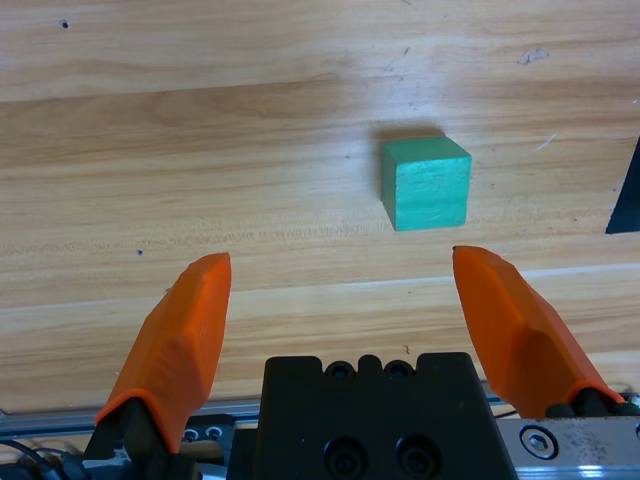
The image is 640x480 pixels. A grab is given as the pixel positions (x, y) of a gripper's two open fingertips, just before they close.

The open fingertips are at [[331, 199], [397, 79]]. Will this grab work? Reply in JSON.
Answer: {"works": false, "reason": "slips"}

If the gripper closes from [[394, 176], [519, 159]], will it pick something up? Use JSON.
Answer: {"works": false, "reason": "finger_hits_object"}

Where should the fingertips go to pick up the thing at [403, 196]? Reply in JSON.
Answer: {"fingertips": [[382, 225], [458, 118]]}

